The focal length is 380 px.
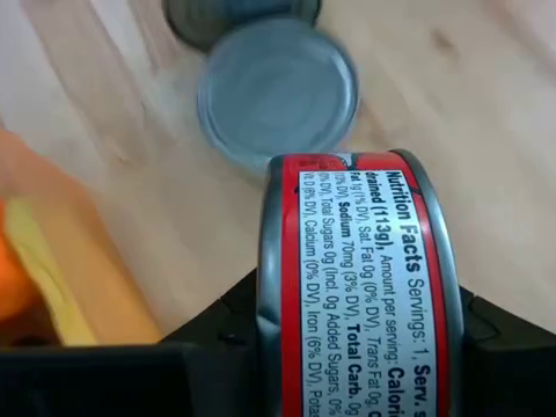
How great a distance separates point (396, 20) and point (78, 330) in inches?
9.58

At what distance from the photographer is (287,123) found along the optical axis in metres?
0.192

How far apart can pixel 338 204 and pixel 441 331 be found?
0.029 m

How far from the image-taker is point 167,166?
234 mm

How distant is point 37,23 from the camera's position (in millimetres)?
270

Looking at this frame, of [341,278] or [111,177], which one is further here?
[111,177]

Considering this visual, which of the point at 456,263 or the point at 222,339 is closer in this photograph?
the point at 222,339

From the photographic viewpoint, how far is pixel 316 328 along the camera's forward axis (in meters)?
0.061

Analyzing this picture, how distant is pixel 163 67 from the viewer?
249 mm

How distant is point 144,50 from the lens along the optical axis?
254 millimetres

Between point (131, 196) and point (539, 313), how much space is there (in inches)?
9.31

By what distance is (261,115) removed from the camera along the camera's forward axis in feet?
0.637

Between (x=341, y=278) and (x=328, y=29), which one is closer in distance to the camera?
(x=341, y=278)

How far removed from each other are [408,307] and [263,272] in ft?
0.083

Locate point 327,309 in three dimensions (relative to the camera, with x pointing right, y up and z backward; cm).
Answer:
(0.8, -1.7, -6.2)

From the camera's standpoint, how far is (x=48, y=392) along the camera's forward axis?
37 mm

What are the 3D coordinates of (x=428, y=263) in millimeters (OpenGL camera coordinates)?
(26, -10, -64)

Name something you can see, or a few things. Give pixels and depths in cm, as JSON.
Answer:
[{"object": "small round red-labelled tin can", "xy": [357, 278], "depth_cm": 6.3}]
